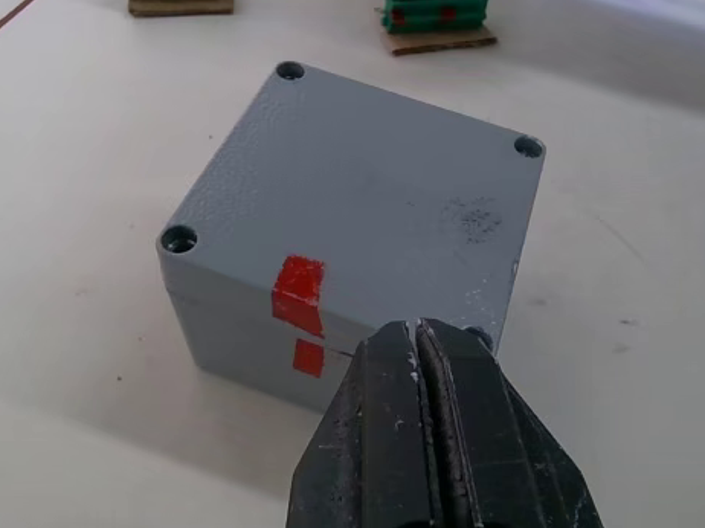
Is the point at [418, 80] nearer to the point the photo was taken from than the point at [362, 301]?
No.
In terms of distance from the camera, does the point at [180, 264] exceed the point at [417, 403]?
Yes.
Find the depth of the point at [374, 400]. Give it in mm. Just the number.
71
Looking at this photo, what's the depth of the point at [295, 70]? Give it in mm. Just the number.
169
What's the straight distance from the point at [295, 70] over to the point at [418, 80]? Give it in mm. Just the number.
100
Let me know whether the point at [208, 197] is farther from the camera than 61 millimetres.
Yes.
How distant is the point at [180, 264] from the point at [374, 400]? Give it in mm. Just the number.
72
